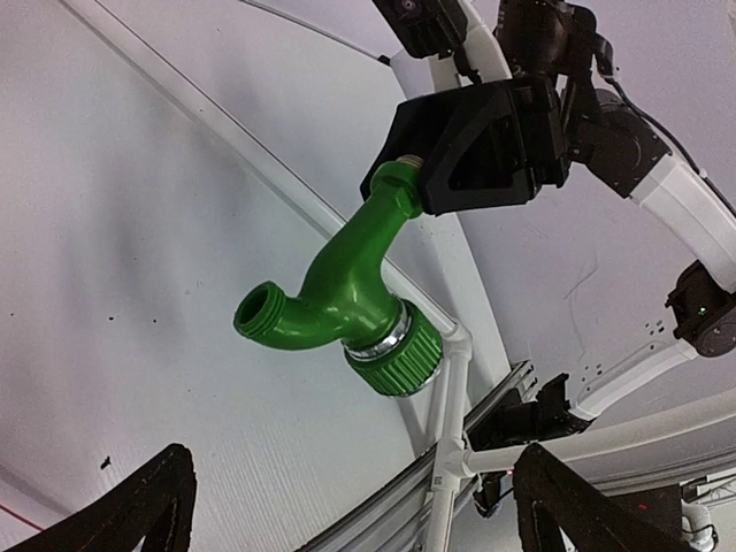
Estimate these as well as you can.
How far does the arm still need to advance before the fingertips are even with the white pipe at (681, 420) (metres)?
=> The white pipe at (681, 420): 0.103 m.
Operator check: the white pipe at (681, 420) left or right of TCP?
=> Right, as far as I can tell.
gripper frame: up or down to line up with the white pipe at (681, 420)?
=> It's down.
